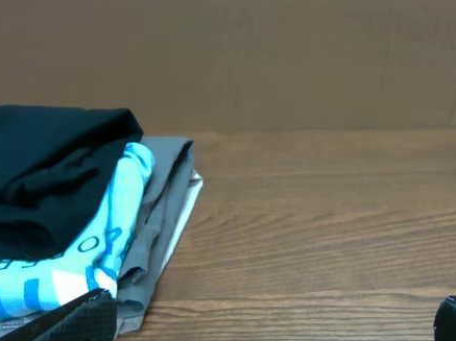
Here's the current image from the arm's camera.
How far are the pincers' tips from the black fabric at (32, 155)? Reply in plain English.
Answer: Approximately 27.0 centimetres.
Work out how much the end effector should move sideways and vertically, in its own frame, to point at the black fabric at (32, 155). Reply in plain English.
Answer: It's 19.8 centimetres to the left and 2.3 centimetres down in the gripper's frame.
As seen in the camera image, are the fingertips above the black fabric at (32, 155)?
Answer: No.
